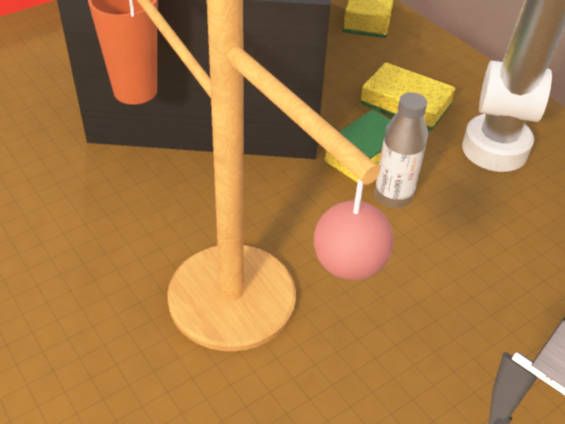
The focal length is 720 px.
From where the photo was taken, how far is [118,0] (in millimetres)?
732

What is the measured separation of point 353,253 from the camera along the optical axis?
0.466 metres

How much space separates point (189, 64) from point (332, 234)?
0.725 ft

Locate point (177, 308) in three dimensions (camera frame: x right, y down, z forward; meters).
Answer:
(-0.108, 0.100, 0.734)

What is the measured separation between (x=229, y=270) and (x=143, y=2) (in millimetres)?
266

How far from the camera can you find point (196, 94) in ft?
2.821

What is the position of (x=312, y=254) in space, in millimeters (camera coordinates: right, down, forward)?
(34, 48, 810)

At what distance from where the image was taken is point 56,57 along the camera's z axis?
3.477ft

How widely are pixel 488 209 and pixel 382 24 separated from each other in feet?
1.251

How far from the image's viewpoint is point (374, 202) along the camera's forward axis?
0.871 m

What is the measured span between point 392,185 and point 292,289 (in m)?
0.183

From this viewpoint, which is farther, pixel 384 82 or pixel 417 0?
pixel 417 0

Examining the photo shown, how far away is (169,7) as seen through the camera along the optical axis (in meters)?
0.778

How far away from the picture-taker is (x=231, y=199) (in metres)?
0.638

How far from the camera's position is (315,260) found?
2.641 feet

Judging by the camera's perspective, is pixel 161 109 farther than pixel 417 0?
No

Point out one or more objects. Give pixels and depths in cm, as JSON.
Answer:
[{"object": "ball", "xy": [353, 240], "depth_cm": 46.5}, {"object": "cup", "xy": [127, 48], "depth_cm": 70.7}, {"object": "sponge", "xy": [401, 82], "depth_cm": 99.0}, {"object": "bottle", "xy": [403, 152], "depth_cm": 80.3}]
